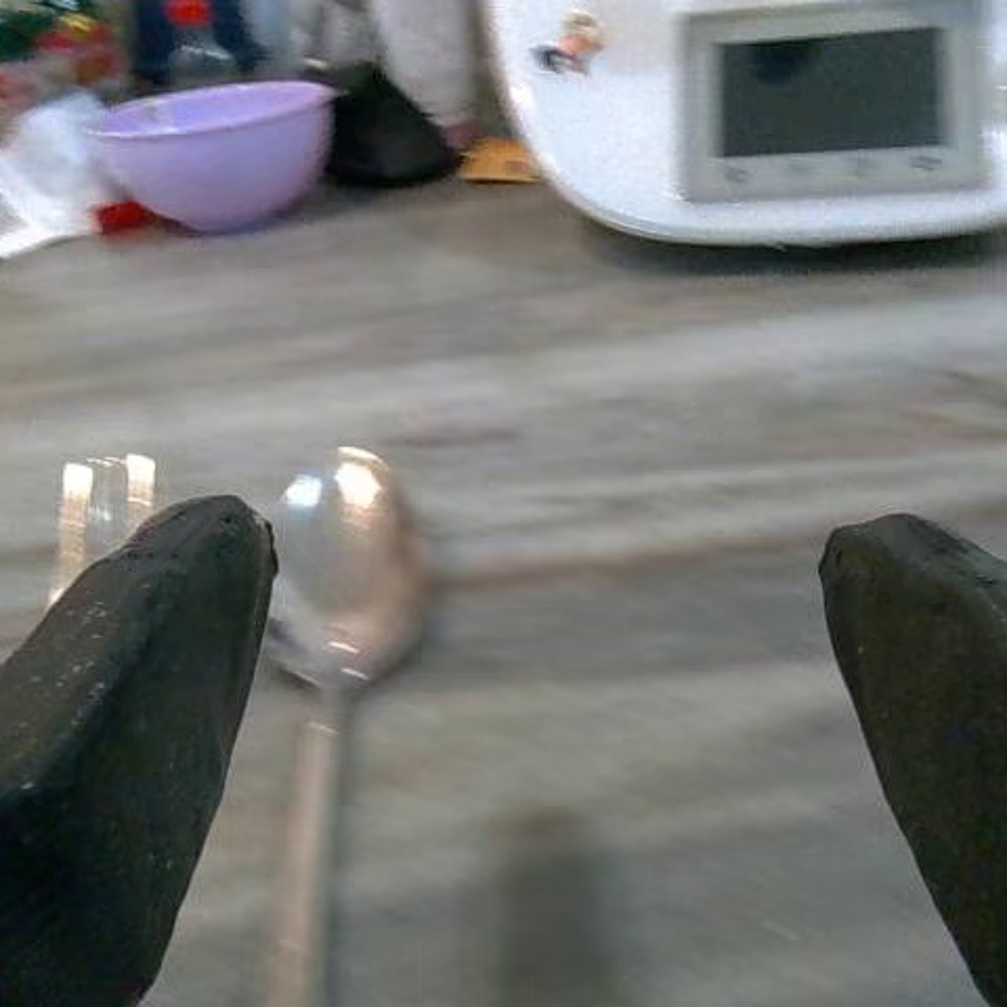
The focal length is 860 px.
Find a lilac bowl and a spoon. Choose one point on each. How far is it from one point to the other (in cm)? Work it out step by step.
Lilac bowl: at (217, 158), depth ≈ 45.3 cm
Spoon: at (351, 592), depth ≈ 20.1 cm
Difference across the image ≈ 23.0 cm
Depth difference = 45.3 - 20.1 = 25.2 cm
Distance = √(difference across the image² + depth difference²) = √(23.0² + 25.2²) = 34.1 cm
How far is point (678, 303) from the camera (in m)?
0.34
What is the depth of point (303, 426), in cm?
29.3
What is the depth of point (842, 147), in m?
0.34
